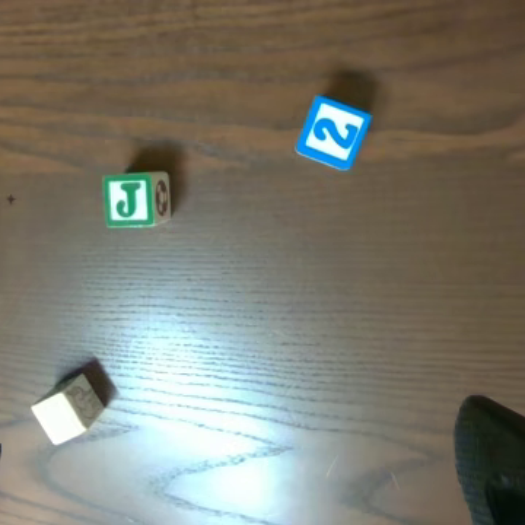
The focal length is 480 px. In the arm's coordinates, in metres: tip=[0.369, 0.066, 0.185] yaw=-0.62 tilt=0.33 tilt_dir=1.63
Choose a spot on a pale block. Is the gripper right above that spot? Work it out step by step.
Pale block: pixel (67, 410)
Where the gripper would land: (288, 262)
Error right in the image: about -0.137 m
Error up in the image: about -0.098 m
Image right, in the arm's axes = (cos(yaw), sin(yaw)) = (cos(-0.62), sin(-0.62)) = (0.814, -0.581)
Image up, in the arm's axes = (-sin(yaw), cos(yaw)) = (0.581, 0.814)
Move = error right * image right + error up * image up = -0.137 * (0.814, -0.581) + (-0.098) * (0.581, 0.814) = (-0.168, 0.000) m
Goal = tip + move = (0.369, 0.066) + (-0.168, 0.000) = (0.201, 0.066) m
Length of the move = sqrt((-0.168)^2 + 0.000^2) = 0.168 m
Lined up (within 0.02 m)? 0.168 >= 0.02, so no
